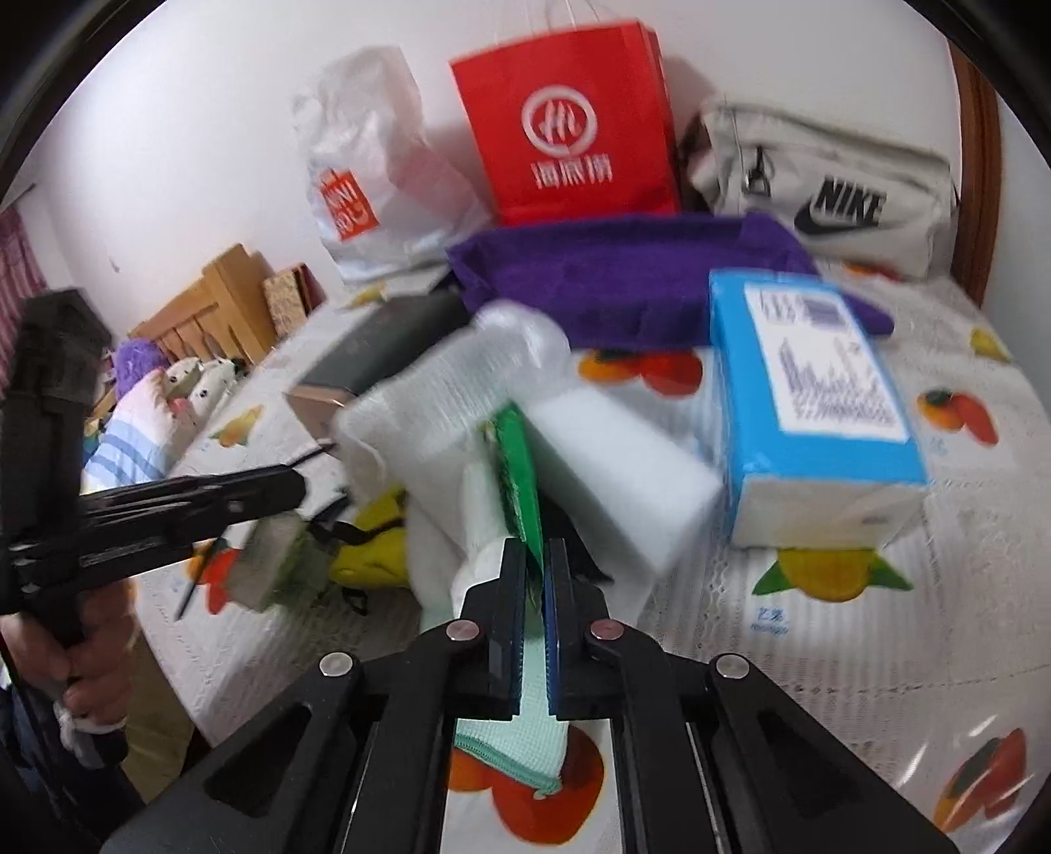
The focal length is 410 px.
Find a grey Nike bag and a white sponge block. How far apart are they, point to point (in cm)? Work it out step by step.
Grey Nike bag: pixel (822, 191), depth ≈ 27.7 cm
White sponge block: pixel (636, 496), depth ≈ 13.3 cm
Difference in the image plane ≈ 38.9 cm
Depth difference = 27.7 − 13.3 = 14.4 cm
Distance = √(difference in the image plane² + depth difference²) = √(38.9² + 14.4²) = 41.5 cm
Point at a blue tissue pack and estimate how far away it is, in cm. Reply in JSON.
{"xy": [822, 460], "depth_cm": 12.0}
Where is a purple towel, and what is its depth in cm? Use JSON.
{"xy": [625, 283], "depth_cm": 34.3}
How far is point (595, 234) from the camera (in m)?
0.404
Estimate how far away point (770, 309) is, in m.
0.181
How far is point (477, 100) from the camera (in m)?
0.348
